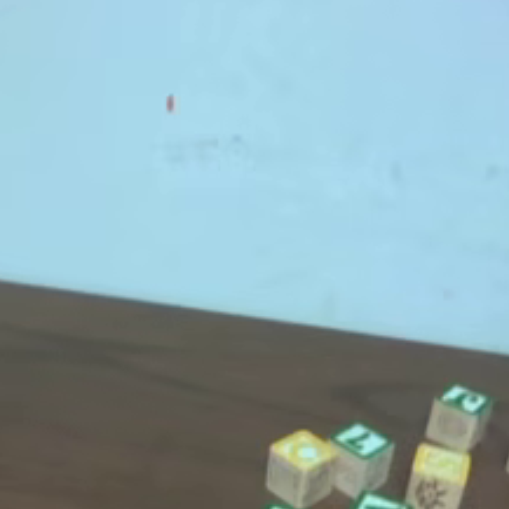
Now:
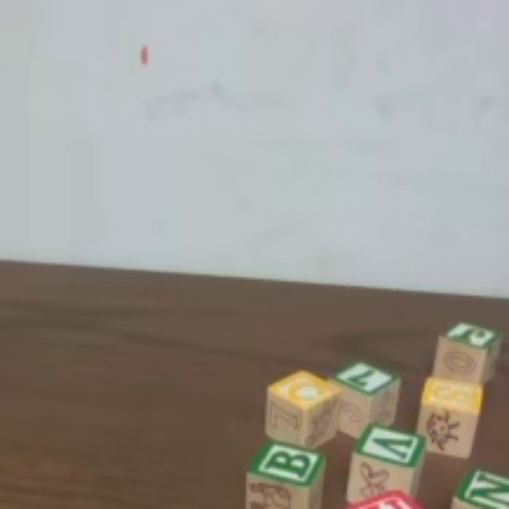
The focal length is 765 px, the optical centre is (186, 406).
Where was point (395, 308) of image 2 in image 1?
[395, 359]
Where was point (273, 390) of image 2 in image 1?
[275, 449]
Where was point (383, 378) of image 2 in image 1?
[378, 442]
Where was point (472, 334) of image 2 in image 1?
[465, 398]
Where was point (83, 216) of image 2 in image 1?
[102, 249]
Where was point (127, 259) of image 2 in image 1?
[142, 291]
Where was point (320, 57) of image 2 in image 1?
[338, 118]
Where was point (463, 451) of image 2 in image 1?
out of view
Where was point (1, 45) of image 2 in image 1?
[33, 84]
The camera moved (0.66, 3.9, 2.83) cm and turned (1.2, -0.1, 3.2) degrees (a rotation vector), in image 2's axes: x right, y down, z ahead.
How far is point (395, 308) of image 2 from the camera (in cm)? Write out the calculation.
Same point in image 1: (395, 359)
Lens distortion: small
With the camera's turn undone = (395, 359) rotated by (-1.2, 0.1, -3.2) degrees = (394, 363)
Disparity in y = 363 - 308 = 55 px
Pixels from centre = 363 - 406 = -43 px
Depth = (focal length · move down - pixels from centre · move ahead) / disparity = (765 · 3.9 - (-43) · 2.83) / 55 = (2983.5 - (-121.69)) / 55 = 3105.19 / 55 = 56.5 cm
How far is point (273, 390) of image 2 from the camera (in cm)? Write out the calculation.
Same point in image 1: (275, 449)
Lens distortion: small
With the camera's turn undone = (275, 449) rotated by (-1.2, 0.1, -3.2) degrees = (279, 460)
Disparity in y = 460 - 390 = 70 px
Pixels from centre = 460 - 406 = 54 px
Depth = (focal length · move down - pixels from centre · move ahead) / disparity = (765 · 3.9 - 54 · 2.83) / 70 = (2983.5 - 152.82) / 70 = 2830.68 / 70 = 40.4 cm
